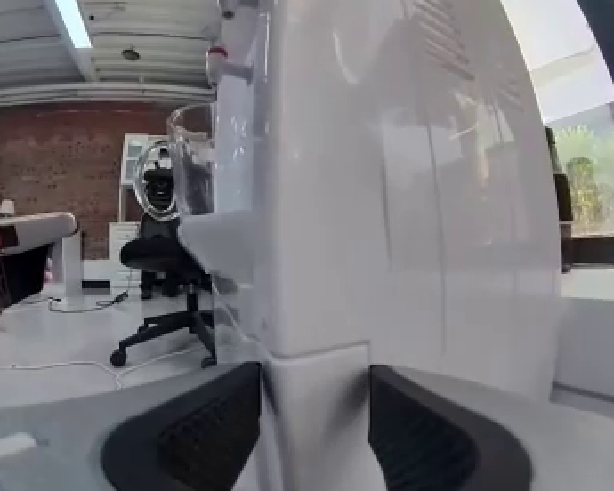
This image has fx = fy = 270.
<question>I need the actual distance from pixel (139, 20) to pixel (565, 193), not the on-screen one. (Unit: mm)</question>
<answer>3626 millimeters</answer>
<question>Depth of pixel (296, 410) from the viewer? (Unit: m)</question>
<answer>0.100 meters</answer>
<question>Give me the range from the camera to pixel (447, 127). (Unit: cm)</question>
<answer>13.3 centimeters</answer>
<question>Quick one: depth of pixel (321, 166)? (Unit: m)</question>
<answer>0.107 meters</answer>
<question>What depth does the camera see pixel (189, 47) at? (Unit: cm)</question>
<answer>266.1 centimeters</answer>
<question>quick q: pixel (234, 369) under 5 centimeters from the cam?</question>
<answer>No</answer>
